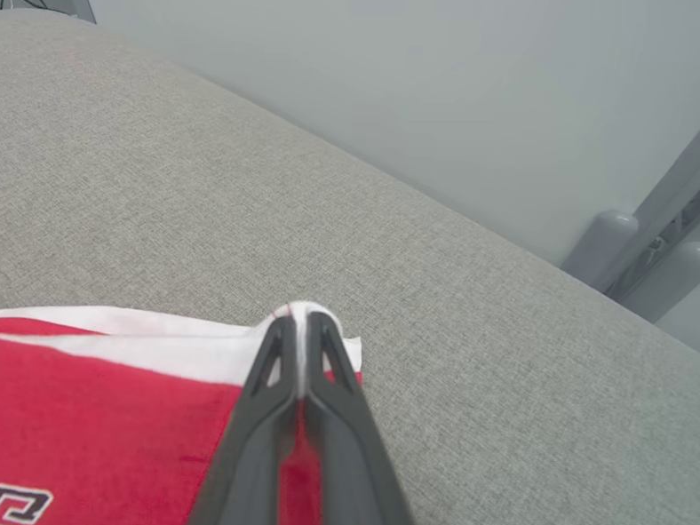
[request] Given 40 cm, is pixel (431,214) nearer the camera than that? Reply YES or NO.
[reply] YES
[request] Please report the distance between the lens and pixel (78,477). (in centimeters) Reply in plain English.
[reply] I'd say 12.2 cm.
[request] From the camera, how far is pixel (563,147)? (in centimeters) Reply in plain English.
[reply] Maybe 46.2 cm.
